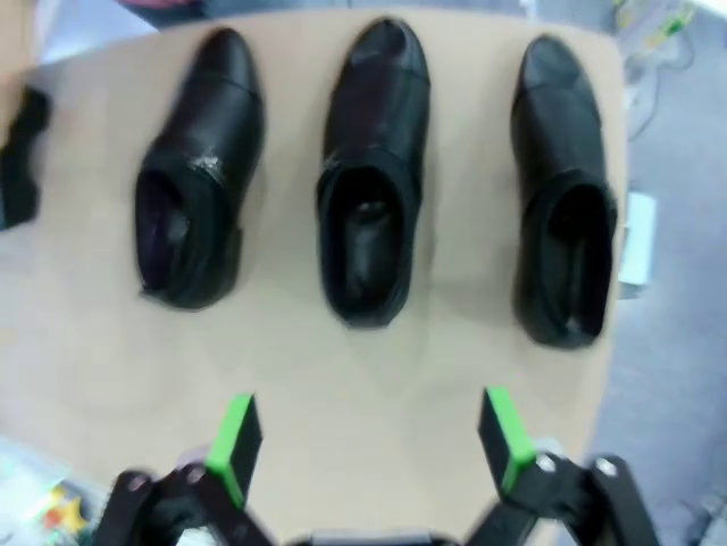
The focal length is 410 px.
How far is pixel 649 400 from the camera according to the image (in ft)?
3.885

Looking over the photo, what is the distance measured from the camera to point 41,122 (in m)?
0.393

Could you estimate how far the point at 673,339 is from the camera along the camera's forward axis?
1.154 meters

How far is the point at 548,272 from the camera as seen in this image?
0.923 ft

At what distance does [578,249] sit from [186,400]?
413 millimetres

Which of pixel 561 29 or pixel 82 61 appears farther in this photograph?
pixel 82 61

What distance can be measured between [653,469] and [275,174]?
5.524 ft

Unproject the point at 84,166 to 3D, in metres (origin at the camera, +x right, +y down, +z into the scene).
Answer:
(-0.338, -0.137, 0.406)

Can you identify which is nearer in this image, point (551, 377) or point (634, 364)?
point (551, 377)

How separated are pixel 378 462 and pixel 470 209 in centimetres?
26.3

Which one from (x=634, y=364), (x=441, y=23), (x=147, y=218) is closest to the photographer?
(x=147, y=218)

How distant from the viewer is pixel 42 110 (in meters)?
0.389

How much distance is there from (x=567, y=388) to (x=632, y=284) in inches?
22.00

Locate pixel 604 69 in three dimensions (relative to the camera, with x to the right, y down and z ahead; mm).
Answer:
(240, -209, 325)

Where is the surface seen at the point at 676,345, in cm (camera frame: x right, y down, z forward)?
(110.3, 23.0, 115.4)

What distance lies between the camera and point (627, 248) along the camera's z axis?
2.443 ft

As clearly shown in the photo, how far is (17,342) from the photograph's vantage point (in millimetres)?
452

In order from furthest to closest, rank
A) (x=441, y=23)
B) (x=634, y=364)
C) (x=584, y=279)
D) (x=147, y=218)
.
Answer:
(x=634, y=364)
(x=441, y=23)
(x=147, y=218)
(x=584, y=279)

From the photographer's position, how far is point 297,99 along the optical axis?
1.211 ft

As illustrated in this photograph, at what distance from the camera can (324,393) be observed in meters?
0.392

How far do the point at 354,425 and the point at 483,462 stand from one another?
13.6 centimetres

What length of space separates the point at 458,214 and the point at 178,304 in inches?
9.97

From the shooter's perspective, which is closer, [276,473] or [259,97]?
[259,97]
